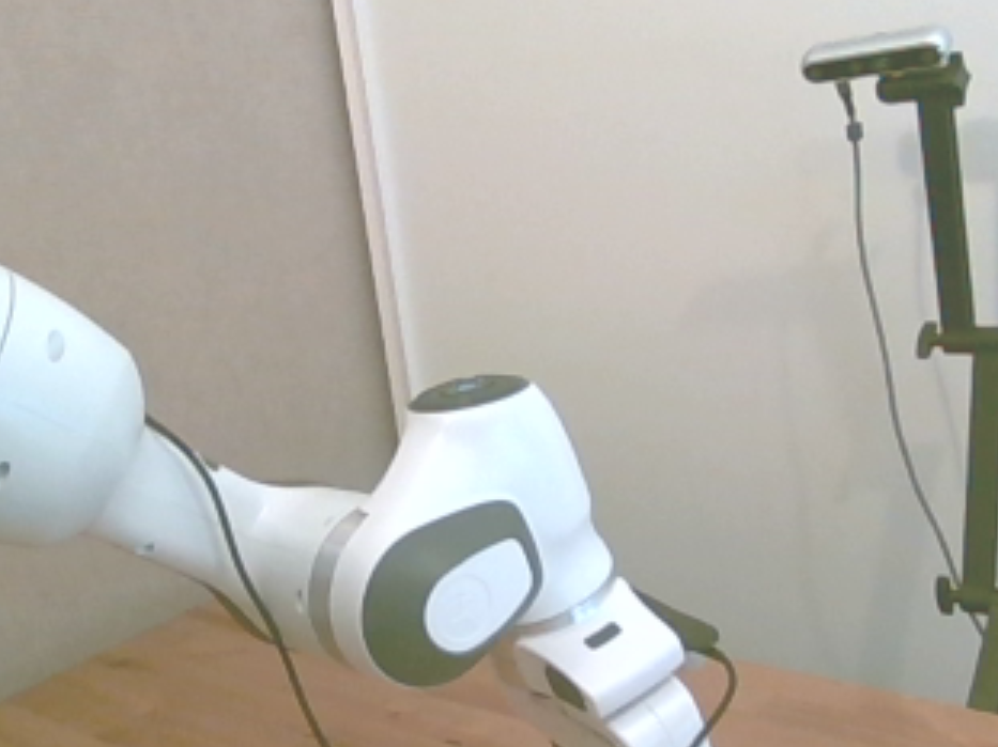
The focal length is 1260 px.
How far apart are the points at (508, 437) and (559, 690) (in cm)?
14.5
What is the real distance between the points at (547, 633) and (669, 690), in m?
0.073
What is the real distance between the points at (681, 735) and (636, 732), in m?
0.026
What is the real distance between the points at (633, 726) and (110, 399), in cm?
32.8
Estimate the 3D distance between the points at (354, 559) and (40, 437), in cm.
18.8
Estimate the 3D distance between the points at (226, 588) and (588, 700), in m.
0.207
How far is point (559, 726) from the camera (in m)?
0.775
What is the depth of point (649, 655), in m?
0.674
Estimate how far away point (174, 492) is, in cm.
65.5
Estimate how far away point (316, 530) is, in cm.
66.7
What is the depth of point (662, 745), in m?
0.671
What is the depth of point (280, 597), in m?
0.674
